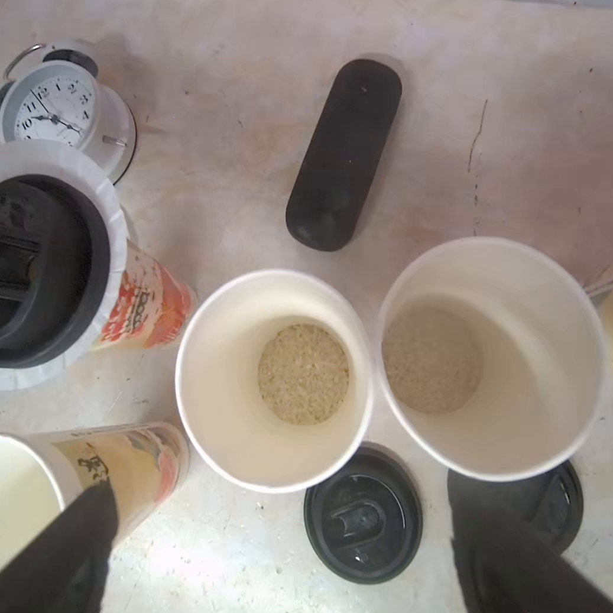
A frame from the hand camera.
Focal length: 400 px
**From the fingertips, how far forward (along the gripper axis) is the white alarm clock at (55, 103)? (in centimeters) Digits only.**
34.7

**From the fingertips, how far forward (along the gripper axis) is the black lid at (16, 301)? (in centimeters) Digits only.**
10.1

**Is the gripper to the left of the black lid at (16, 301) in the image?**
no

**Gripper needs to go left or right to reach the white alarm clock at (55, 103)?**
left

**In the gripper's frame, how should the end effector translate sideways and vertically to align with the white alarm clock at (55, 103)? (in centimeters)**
21.5 left, 6.8 up

